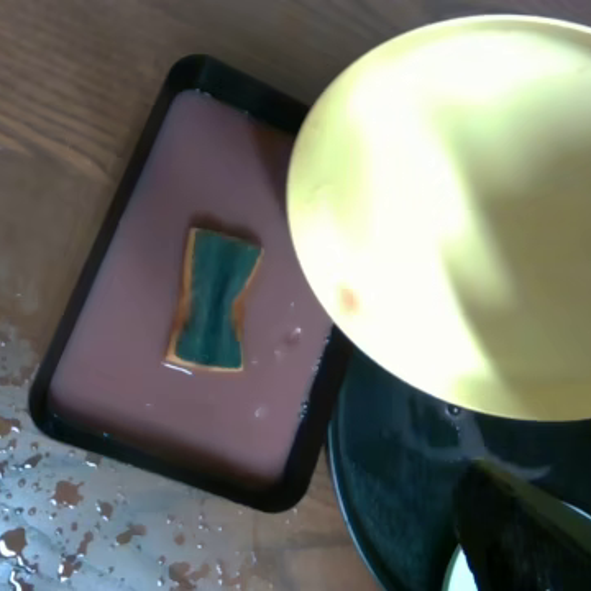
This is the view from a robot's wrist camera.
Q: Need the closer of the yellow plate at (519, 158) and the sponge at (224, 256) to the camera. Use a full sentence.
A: Of the yellow plate at (519, 158) and the sponge at (224, 256), the one in front from the camera's view is the yellow plate.
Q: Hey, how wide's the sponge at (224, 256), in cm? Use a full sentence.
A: The sponge at (224, 256) is roughly 4.1 centimeters across.
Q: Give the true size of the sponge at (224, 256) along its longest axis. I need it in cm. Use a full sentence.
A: In real life, the sponge at (224, 256) is about 8.9 centimeters long.
